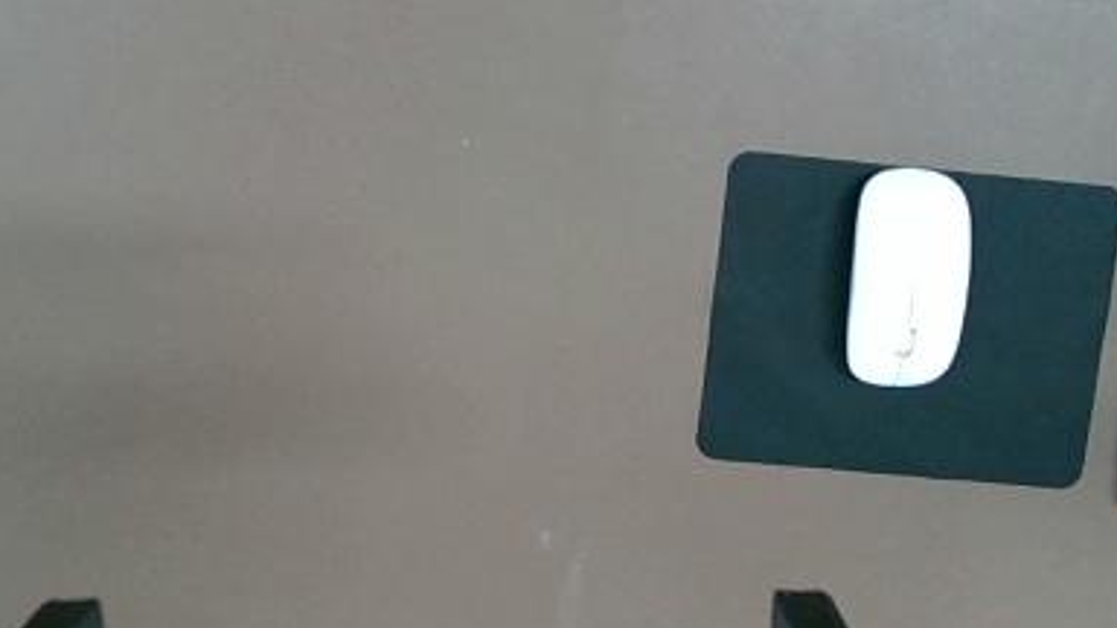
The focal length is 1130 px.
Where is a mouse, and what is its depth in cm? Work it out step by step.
Pixel: (909, 266)
Edge pixels: (901, 388), (918, 170)
Span in the image = √((918 − 901)² + (388 − 170)²) = 219 px
Actual span ≈ 11.2 cm
Distance = focal length × actual span / span in the image = 1130 × 11.2 / 219 = 57.8 cm
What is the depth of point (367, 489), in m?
0.59
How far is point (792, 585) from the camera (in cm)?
60.2
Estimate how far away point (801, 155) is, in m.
0.57
